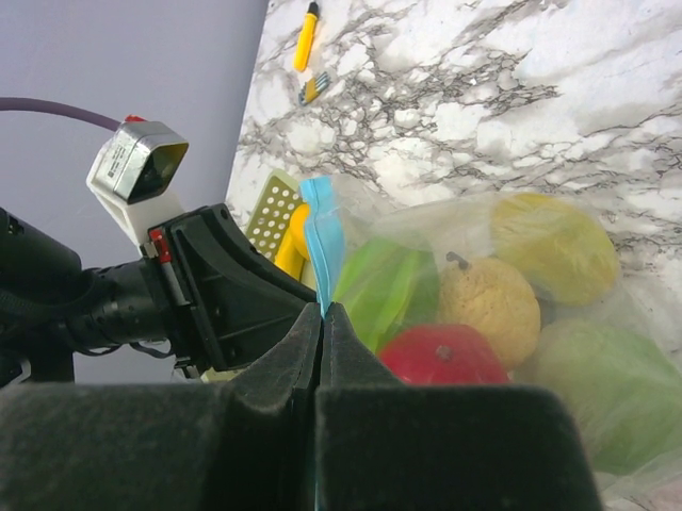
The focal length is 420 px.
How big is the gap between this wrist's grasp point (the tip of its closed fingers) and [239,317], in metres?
0.129

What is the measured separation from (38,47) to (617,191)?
29.17 inches

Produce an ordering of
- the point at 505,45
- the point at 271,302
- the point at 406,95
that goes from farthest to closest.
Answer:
the point at 406,95, the point at 505,45, the point at 271,302

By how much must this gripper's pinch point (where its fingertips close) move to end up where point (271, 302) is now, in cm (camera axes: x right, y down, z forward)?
(-3.9, 0.8, 11.0)

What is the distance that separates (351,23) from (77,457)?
0.635 metres

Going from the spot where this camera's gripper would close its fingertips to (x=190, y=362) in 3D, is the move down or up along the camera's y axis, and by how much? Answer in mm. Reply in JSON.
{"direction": "down", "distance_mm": 45}

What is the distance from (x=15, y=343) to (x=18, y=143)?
18.47 inches

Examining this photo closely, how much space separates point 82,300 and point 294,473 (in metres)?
0.260

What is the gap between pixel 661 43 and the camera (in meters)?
0.307

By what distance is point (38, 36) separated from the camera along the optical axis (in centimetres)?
58.7

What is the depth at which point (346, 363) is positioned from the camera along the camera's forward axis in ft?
0.303

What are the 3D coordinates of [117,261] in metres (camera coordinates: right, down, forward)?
(-0.382, 0.006, 0.702)

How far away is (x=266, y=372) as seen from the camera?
87mm

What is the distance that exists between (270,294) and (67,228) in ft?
1.814

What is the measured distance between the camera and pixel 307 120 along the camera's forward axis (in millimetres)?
609

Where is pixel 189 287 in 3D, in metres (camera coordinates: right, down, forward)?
(-0.093, 0.018, 0.250)

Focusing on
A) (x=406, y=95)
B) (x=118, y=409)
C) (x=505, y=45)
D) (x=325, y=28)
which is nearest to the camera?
(x=118, y=409)

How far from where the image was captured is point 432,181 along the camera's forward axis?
1.433 ft

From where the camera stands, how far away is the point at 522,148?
1.221ft

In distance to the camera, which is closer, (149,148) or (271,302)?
(149,148)

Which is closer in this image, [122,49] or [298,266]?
[298,266]

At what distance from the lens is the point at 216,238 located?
0.891 ft

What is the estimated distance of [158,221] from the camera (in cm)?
25.8

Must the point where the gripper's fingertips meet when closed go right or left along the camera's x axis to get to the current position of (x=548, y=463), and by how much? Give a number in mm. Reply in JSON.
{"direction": "right", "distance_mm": 22}

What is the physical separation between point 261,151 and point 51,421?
27.17 inches

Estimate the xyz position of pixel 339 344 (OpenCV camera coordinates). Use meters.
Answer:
(-0.001, 0.022, 0.105)
